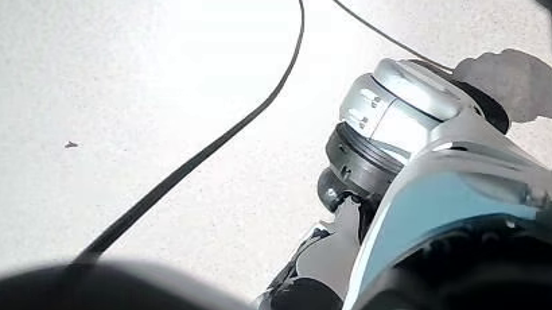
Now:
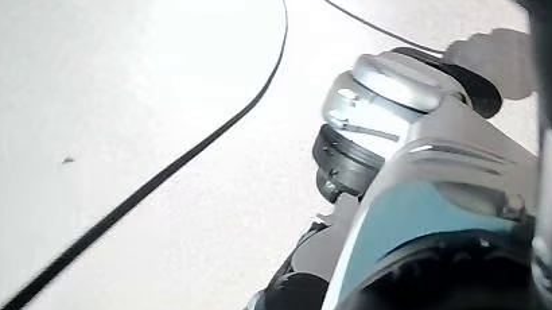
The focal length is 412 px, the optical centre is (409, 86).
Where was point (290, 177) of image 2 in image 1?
[291, 180]
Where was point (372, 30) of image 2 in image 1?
[386, 41]
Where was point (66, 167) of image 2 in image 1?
[68, 152]
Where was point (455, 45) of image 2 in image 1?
[466, 63]
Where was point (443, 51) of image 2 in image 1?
[454, 69]
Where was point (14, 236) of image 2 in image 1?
[9, 217]
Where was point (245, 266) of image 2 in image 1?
[238, 266]
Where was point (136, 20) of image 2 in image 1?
[155, 13]
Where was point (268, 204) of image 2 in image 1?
[267, 205]
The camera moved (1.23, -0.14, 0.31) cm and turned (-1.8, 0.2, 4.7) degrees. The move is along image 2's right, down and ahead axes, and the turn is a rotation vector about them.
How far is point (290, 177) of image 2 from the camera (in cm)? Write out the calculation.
Same point in image 1: (291, 180)
Lens distortion: small
Without the rotation = (291, 180) rotated by (1.8, -0.2, -4.7) degrees = (298, 176)
Shift in x = 298 − 290 = 8 px, too small to triangulate
Depth ≈ 69.0 cm
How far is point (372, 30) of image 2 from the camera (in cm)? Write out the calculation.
Same point in image 1: (386, 41)
Lens distortion: small
Without the rotation = (386, 41) rotated by (1.8, -0.2, -4.7) degrees = (380, 30)
Shift in x = 380 − 372 = 8 px, too small to triangulate
Depth ≈ 65.0 cm
